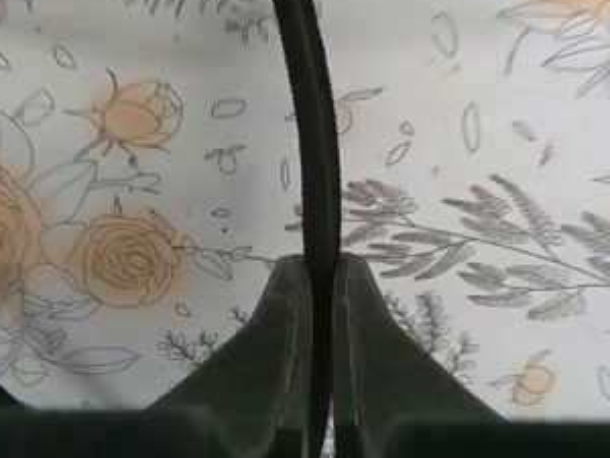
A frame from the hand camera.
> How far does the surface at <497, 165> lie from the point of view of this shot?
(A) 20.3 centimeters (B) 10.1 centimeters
(A) 20.3 centimeters
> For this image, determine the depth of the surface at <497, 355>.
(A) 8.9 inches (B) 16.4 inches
(A) 8.9 inches
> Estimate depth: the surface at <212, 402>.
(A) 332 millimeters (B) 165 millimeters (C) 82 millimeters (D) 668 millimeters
(C) 82 millimeters
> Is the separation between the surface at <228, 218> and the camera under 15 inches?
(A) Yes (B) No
(A) Yes
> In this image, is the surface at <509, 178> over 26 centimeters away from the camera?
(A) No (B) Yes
(A) No
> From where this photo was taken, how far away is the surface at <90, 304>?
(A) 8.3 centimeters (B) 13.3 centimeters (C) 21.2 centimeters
(C) 21.2 centimeters
